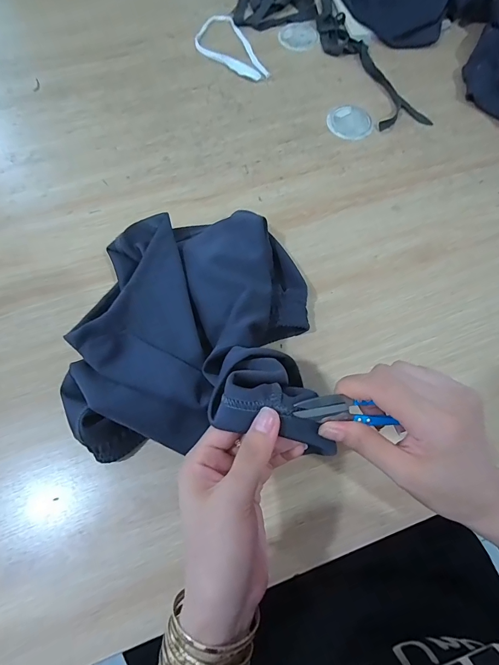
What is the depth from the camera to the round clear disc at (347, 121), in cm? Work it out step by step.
Opposite edges: (326, 123), (372, 123)
Real size across the view ≈ 6.7 cm
Size in pixels = 372 - 326 = 46 px
Focal length ≈ 360 px
Distance from the camera = focal length * real size / size in pixels = 360 * 6.7 / 46 = 52.4 cm
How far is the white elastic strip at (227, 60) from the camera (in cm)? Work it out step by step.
Opposite edges: (210, 17), (257, 82)
Real size across the view ≈ 12.6 cm
Size in pixels = sqrt((257 - 210)^2 + (82 - 17)^2) = 80 px
Distance from the camera = focal length * real size / size in pixels = 360 * 12.6 / 80 = 56.7 cm
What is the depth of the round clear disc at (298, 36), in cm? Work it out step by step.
Opposite edges: (277, 37), (318, 37)
Real size across the view ≈ 6.6 cm
Size in pixels = 318 - 277 = 41 px
Distance from the camera = focal length * real size / size in pixels = 360 * 6.6 / 41 = 58.0 cm
